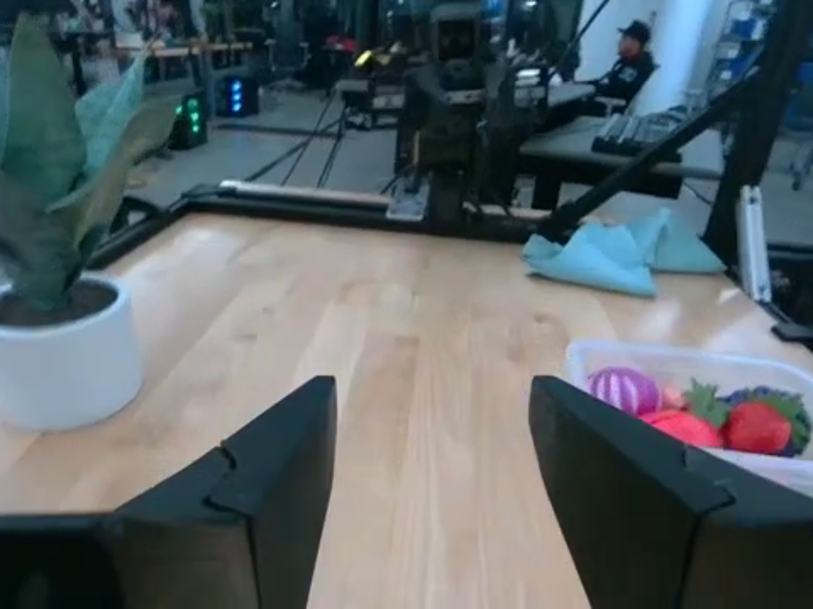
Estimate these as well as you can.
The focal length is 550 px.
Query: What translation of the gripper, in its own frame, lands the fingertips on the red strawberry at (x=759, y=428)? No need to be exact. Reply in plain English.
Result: It needs 21 centimetres to the right, 12 centimetres down and 19 centimetres forward.
